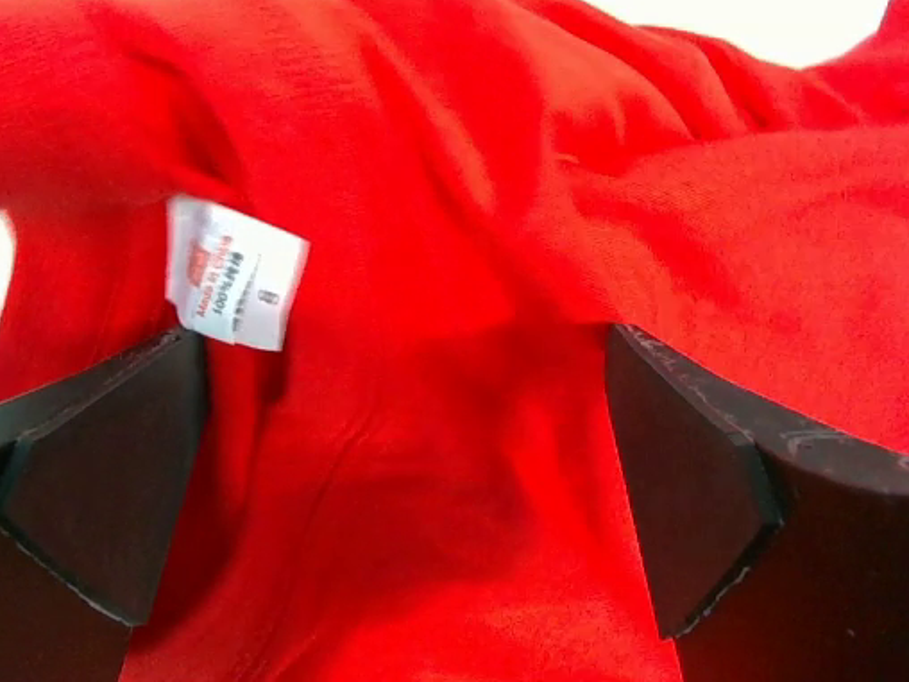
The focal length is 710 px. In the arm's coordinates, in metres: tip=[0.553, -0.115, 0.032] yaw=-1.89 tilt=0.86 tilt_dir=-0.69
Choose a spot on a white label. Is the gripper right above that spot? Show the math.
White label: at (235, 298)
Where the gripper would land: (405, 338)
Gap right in the image ≈ -0.035 m
Gap up in the image ≈ 0.011 m
Image right, in the arm's axes = (cos(yaw), sin(yaw)) = (cos(-1.89), sin(-1.89)) = (-0.314, -0.949)
Image up, in the arm's axes = (-sin(yaw), cos(yaw)) = (0.949, -0.314)
Move = gap right · image right + gap up · image up = -0.035 · (-0.314, -0.949) + 0.011 · (0.949, -0.314) = (0.021, 0.030) m
New position = tip + move = (0.553, -0.115) + (0.021, 0.030) = (0.574, -0.085) m
Length of the move = √(0.021² + 0.030²) = 0.037 m
Lined up (within 0.02 m)? 0.037 ≥ 0.02, so no
